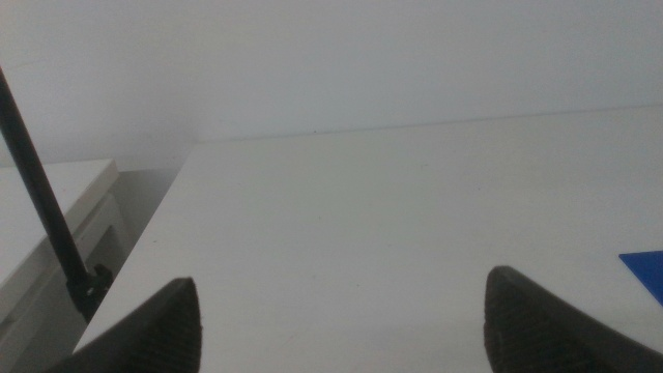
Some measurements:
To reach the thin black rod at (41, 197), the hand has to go left.
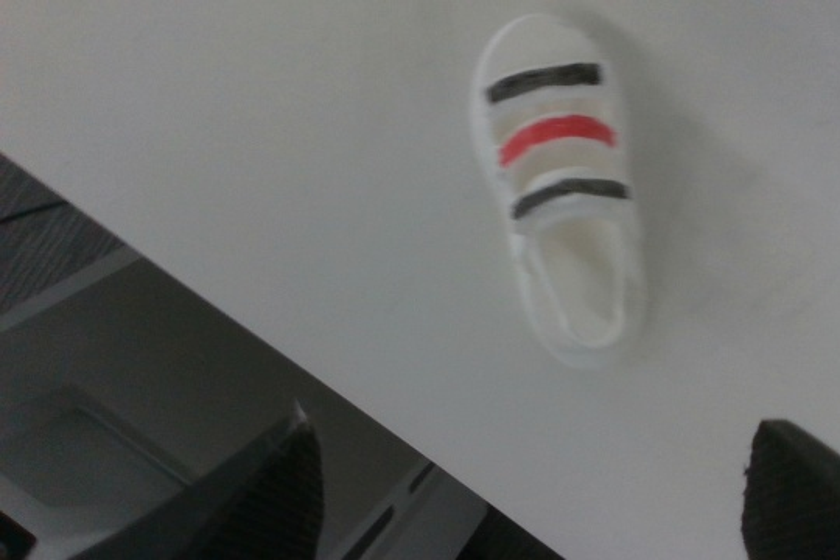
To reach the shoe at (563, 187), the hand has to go right.
